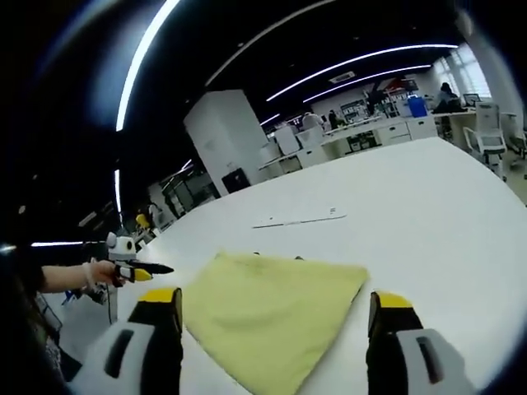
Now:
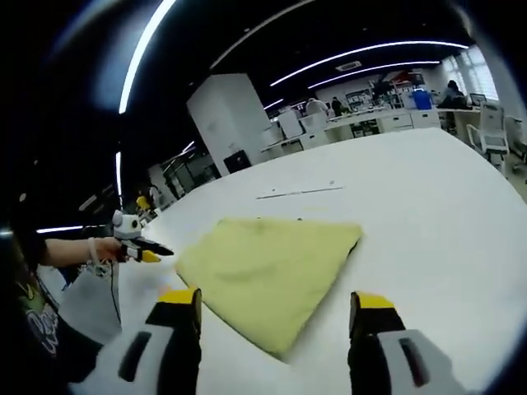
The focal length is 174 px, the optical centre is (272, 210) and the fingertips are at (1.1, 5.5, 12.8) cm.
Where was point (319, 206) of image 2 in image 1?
[320, 241]
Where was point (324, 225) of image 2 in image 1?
[325, 267]
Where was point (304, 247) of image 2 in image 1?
[304, 293]
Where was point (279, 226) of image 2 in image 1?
[278, 266]
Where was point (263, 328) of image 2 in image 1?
[264, 382]
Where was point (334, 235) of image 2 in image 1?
[336, 280]
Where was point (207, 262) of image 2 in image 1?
[205, 302]
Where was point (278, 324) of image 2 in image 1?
[278, 378]
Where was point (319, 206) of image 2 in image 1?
[319, 241]
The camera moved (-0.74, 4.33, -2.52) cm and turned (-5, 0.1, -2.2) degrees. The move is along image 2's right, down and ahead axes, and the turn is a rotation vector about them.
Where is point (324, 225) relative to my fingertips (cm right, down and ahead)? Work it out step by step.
In image 1: (325, 267)
Lens distortion: too large to triangulate
Estimated depth ≈ 27.3 cm
Right of the camera ≈ 8.4 cm
Down from the camera ≈ 2.5 cm
From the fingertips = (right, down, depth) - fingertips = (8.4, 2.5, 27.3) - (1.1, 5.5, 12.8) = (7.3, -3.0, 14.5) cm
Between the fingers? no
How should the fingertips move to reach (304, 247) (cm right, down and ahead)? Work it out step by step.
In image 1: (304, 293)
Lens distortion: too large to triangulate
Estimated depth ≈ 25.1 cm
Right of the camera ≈ 4.7 cm
Down from the camera ≈ 5.5 cm
From the fingertips = (right, down, depth) - fingertips = (4.7, 5.5, 25.1) - (1.1, 5.5, 12.8) = (3.6, 0.0, 12.3) cm
Between the fingers? no
